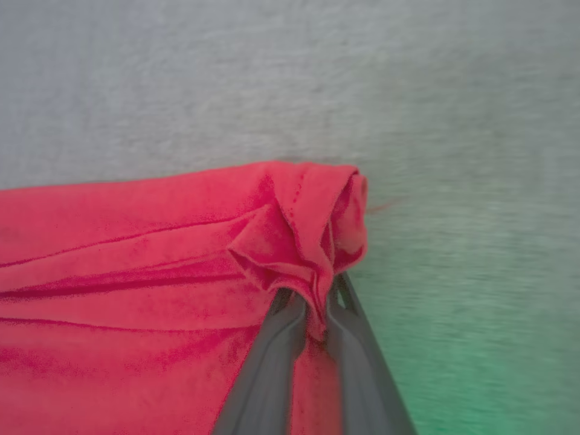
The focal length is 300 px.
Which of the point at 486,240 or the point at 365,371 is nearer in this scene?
the point at 365,371

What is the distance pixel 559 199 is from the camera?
96mm

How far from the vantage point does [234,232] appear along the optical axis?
113mm

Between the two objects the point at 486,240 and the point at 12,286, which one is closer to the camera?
the point at 486,240

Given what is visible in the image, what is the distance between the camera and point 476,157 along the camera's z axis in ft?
0.345

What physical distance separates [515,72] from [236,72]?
11.7cm

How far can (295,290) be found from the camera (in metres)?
0.088

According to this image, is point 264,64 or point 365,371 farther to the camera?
point 264,64

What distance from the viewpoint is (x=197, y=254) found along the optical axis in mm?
118

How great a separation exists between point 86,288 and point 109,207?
3.7 cm

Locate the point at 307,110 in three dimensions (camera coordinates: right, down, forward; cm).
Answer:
(0.7, -4.5, 12.5)

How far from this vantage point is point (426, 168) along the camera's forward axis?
0.109 m

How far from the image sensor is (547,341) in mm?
90

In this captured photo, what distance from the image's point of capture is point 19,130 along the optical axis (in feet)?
0.537

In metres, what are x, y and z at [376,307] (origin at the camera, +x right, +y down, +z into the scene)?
(0.031, 0.032, 0.104)

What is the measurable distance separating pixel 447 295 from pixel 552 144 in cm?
6.8

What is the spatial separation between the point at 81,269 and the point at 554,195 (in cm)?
18.9

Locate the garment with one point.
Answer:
(293, 229)
